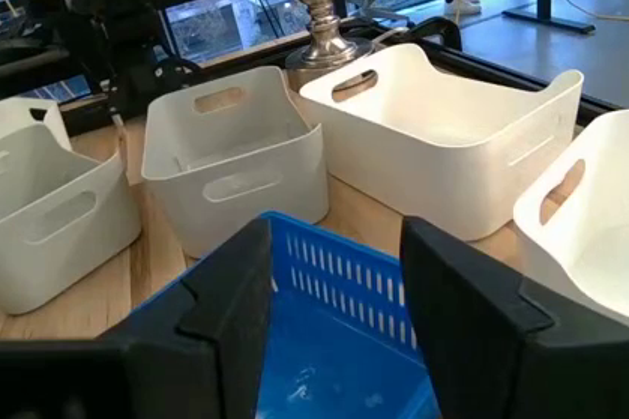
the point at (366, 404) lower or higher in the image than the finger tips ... lower
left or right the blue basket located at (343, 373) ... right
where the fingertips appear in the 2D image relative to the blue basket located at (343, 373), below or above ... above
